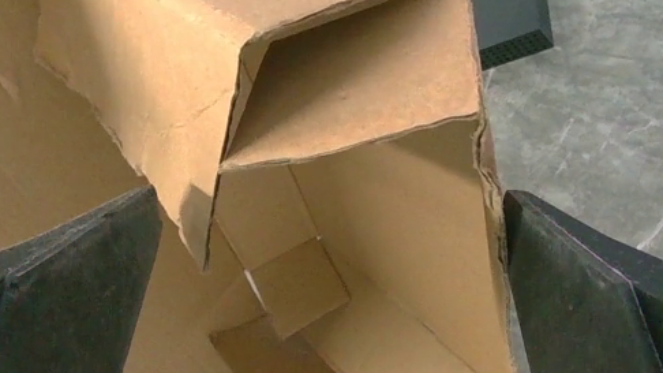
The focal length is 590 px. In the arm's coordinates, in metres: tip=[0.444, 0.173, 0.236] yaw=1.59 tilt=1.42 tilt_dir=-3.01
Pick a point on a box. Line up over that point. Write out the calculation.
Box: at (255, 36)
Going straight down, the gripper lands at: (330, 202)
Offset right in the picture ≈ 0.007 m (as if seen from straight overhead; perspective puts the point's pixel left of the landing spot)
Offset up in the picture ≈ 0.027 m
Picture right, in the arm's axes = (cos(yaw), sin(yaw)) = (cos(1.59), sin(1.59)) = (-0.019, 1.000)
Picture up, in the arm's axes = (-sin(yaw), cos(yaw)) = (-1.000, -0.019)
Move = offset right × picture right + offset up × picture up = 0.007 × (-0.019, 1.000) + 0.027 × (-1.000, -0.019) = (-0.027, 0.006) m
New position = tip + move = (0.444, 0.173) + (-0.027, 0.006) = (0.417, 0.179) m
Length of the move = √((-0.027)² + 0.006²) = 0.028 m
Lined up to begin with (within 0.02 m)? 0.028 ≥ 0.02, so no
